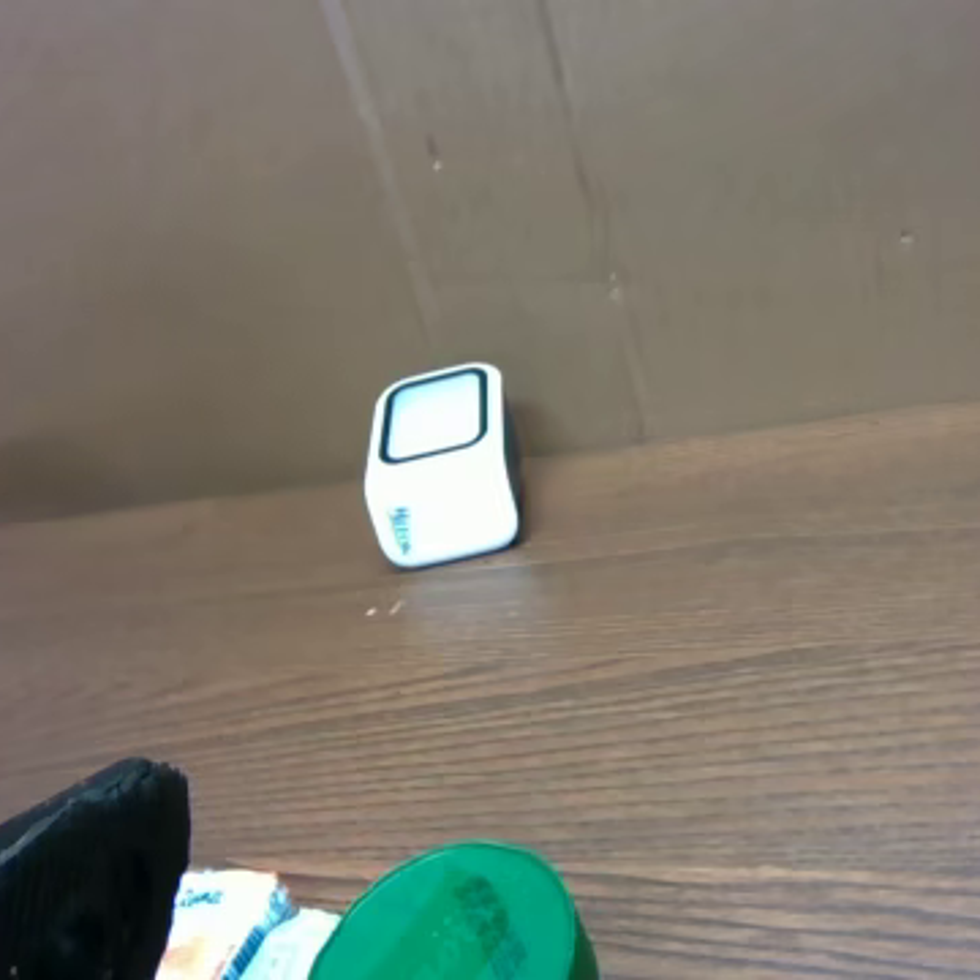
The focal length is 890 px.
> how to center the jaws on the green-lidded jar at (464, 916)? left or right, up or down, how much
left 0.034 meters / down 0.102 meters
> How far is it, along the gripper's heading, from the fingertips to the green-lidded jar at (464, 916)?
0.070 meters
